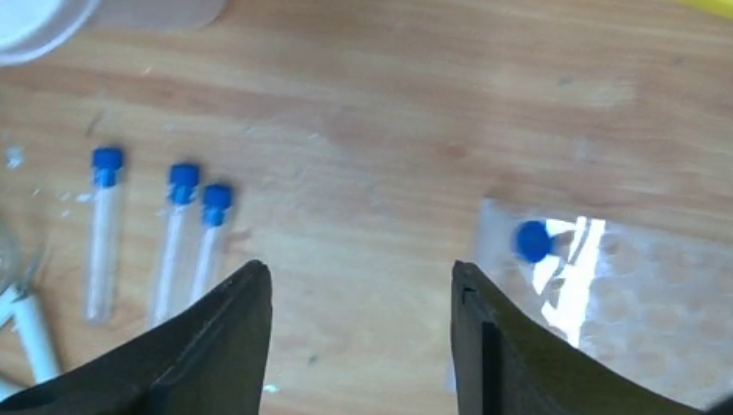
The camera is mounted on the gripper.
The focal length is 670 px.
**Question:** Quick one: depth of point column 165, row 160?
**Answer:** 0.312 meters.

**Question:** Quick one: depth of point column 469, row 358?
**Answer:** 0.118 meters.

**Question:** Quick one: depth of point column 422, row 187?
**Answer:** 0.291 meters.

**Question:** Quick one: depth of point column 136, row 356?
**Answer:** 0.094 meters.

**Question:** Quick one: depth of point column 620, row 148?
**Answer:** 0.274 meters.

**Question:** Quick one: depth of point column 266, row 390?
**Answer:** 0.317 meters.

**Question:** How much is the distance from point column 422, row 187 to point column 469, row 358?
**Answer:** 0.177 meters.

